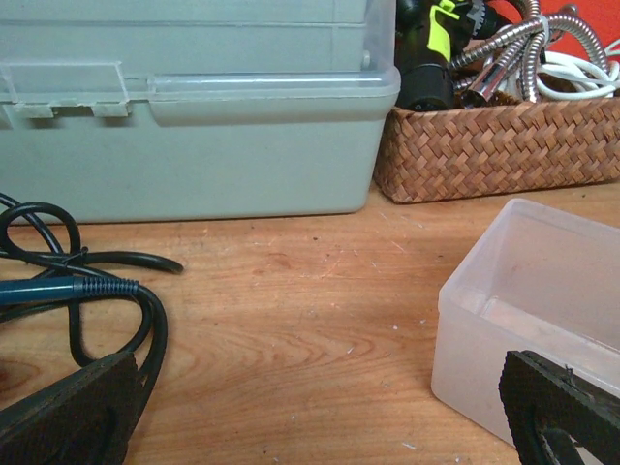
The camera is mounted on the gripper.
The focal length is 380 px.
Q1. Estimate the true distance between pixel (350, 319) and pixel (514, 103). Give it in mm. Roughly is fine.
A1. 240 mm.

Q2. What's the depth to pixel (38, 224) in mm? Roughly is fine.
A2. 244 mm.

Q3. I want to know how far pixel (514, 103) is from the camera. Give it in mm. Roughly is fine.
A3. 323 mm.

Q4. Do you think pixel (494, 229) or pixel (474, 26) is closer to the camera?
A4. Pixel (494, 229).

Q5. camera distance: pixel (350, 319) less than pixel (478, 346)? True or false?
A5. False.

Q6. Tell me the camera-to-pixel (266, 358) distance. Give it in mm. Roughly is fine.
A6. 214 mm.

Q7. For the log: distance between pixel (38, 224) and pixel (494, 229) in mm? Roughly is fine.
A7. 278 mm.

